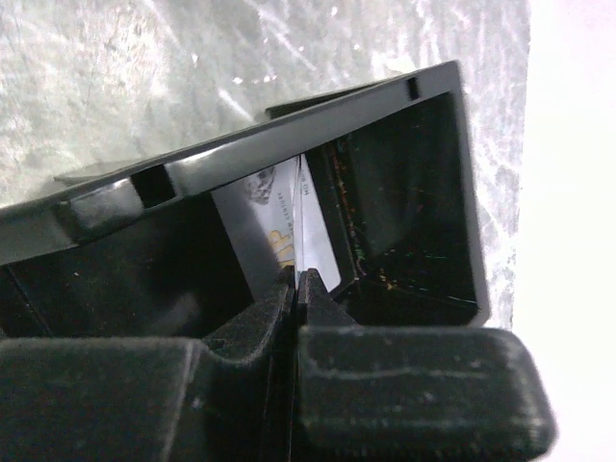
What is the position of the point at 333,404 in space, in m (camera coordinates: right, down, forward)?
(0.001, 0.014, 0.030)

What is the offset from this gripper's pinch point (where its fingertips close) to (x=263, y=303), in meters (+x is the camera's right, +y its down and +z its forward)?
(-0.011, 0.003, -0.048)

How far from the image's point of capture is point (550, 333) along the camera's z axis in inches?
15.93

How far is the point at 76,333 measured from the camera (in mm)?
132

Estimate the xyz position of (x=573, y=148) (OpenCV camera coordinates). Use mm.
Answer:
(258, -79, 374)

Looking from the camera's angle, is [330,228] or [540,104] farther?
[540,104]

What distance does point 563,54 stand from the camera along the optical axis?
14.67 inches

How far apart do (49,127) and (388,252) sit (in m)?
0.160

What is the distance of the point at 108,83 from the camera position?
0.135 meters

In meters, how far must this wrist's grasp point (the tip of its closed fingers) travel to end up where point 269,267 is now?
0.040

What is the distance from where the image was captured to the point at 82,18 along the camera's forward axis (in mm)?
128

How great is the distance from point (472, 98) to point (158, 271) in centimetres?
27.5

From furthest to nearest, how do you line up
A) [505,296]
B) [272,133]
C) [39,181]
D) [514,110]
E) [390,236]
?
[505,296] → [514,110] → [390,236] → [39,181] → [272,133]

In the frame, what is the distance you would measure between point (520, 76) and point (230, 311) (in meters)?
0.356

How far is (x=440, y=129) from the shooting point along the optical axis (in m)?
0.152

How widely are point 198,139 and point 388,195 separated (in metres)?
0.094

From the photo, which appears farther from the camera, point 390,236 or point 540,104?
point 540,104

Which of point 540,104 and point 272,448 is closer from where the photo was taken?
point 272,448

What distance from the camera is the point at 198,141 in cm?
15.9

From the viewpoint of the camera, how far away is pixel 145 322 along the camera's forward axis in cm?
14.8

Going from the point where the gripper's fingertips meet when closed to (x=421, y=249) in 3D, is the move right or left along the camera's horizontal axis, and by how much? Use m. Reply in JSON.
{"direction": "right", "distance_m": 0.056}

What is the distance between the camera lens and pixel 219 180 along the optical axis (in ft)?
0.275

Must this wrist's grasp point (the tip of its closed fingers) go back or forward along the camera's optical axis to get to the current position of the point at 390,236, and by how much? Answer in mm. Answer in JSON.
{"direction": "forward", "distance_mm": 53}

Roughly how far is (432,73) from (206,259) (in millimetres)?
114

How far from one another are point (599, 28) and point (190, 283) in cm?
42.6

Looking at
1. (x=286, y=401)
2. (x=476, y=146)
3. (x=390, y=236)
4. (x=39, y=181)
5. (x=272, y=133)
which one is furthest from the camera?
(x=476, y=146)

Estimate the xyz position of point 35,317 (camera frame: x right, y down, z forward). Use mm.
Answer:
(-92, 29, 123)
